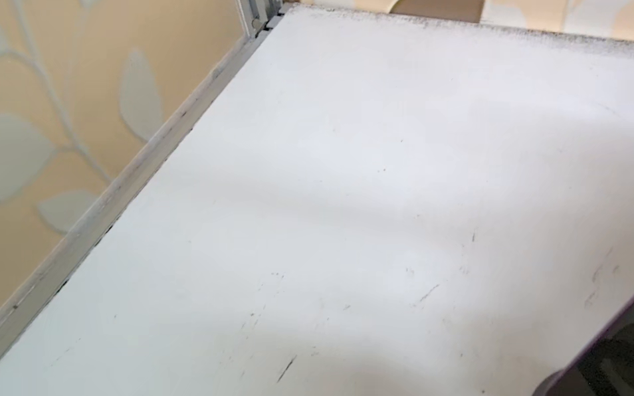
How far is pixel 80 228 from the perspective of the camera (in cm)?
37.8

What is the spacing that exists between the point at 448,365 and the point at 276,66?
0.285 meters

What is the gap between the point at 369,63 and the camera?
0.389 m

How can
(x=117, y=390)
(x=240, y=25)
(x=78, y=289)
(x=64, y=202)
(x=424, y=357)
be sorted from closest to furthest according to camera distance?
1. (x=424, y=357)
2. (x=117, y=390)
3. (x=78, y=289)
4. (x=64, y=202)
5. (x=240, y=25)

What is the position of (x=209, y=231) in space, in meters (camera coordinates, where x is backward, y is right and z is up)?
(-0.294, -0.063, -0.020)

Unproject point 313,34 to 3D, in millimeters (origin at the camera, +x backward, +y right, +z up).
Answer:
(-432, 1, 142)

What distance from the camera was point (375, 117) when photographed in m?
0.341

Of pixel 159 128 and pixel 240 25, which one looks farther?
pixel 240 25

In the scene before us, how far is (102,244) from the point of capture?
0.300 m

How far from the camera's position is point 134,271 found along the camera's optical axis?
283mm

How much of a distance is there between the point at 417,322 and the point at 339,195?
10.1 centimetres

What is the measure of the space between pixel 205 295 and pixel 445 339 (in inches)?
5.30

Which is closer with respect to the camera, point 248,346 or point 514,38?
point 248,346

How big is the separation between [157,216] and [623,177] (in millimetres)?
304

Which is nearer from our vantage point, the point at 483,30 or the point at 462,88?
the point at 462,88

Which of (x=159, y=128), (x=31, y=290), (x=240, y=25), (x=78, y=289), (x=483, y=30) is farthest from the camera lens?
(x=240, y=25)

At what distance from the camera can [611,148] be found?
0.915 feet

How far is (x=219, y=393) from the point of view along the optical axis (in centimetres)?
22.4

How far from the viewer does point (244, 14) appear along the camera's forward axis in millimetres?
515

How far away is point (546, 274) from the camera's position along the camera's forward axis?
8.95 inches

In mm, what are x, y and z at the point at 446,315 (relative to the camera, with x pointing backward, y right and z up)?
(-225, 69, -59)

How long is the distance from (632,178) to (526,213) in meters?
0.079

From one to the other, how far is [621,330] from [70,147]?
36.5cm
